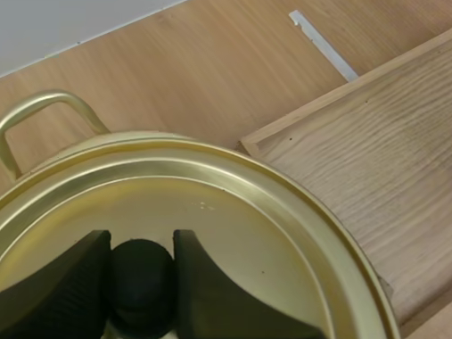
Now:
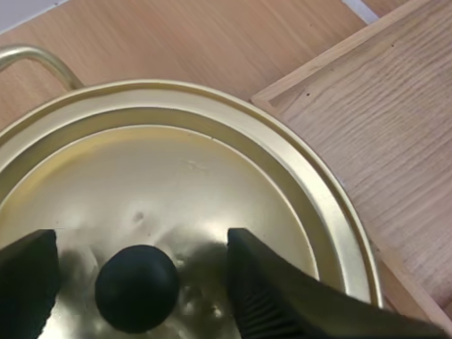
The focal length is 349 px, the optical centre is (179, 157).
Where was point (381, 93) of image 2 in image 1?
[353, 142]
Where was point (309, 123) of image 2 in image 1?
[289, 164]
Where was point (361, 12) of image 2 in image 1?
[343, 70]
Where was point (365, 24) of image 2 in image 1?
[346, 81]
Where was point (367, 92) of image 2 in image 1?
[342, 140]
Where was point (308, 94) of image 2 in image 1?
[290, 138]
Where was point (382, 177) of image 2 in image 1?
[348, 216]
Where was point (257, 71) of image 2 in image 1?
[248, 115]
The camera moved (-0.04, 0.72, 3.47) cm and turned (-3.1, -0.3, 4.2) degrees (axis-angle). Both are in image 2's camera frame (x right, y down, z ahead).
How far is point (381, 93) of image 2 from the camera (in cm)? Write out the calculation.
Same point in image 1: (353, 142)
Lens distortion: small
With the camera's turn undone = (353, 142) rotated by (3.1, 0.3, -4.2) degrees = (354, 110)
Parallax in x = 354 − 381 = -27 px
Pixels from centre = 354 − 179 = 175 px
Depth = (focal length × move right − pixels from centre × move ahead) / parallax = (349 × (-0.04) − 175 × 3.47) / (-27) = (-13.96 − 607.25) / (-27) = -621.21 / (-27) = 23.0 cm
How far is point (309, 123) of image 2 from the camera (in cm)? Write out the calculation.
Same point in image 1: (289, 164)
Lens distortion: small
With the camera's turn undone = (289, 164) rotated by (3.1, 0.3, -4.2) degrees = (291, 137)
Parallax in x = 291 − 309 = -18 px
Pixels from centre = 291 − 179 = 112 px
Depth = (focal length × move right − pixels from centre × move ahead) / parallax = (349 × (-0.04) − 112 × 3.47) / (-18) = (-13.96 − 388.64) / (-18) = -402.6 / (-18) = 22.4 cm
